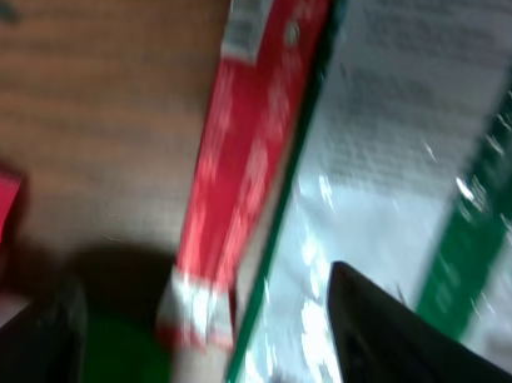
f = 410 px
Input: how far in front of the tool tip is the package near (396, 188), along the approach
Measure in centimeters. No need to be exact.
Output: 5 centimeters
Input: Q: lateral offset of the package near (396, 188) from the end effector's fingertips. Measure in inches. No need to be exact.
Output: Right 3 inches
